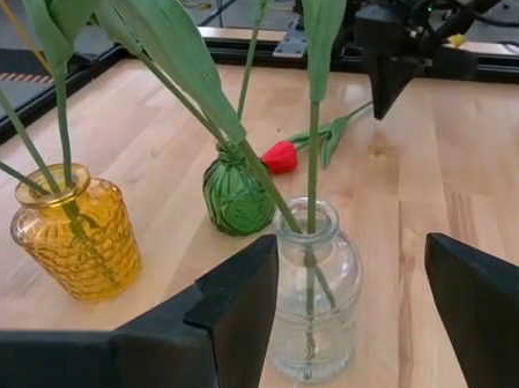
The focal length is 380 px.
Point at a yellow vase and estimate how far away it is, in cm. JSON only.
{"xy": [72, 228], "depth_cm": 25.8}
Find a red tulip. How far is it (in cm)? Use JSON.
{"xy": [280, 157], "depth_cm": 41.3}
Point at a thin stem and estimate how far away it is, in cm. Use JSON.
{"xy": [32, 186], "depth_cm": 24.9}
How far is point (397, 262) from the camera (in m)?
0.328
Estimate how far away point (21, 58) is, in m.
2.897
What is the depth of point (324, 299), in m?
0.203
